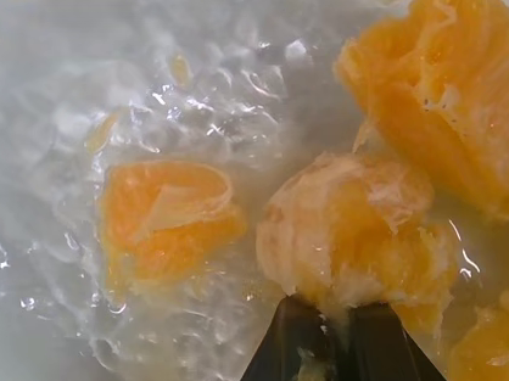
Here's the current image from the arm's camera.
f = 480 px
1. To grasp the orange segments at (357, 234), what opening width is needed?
Best guess: 1.5 in.
